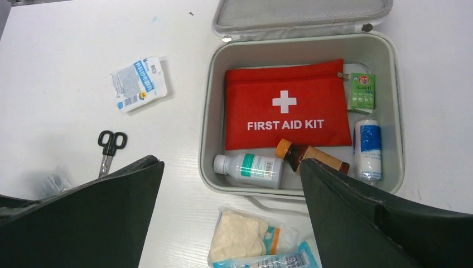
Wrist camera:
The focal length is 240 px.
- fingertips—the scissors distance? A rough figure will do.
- 0.38 meters.
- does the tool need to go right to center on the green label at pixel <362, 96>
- Yes.
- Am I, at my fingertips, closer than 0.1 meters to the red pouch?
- No.
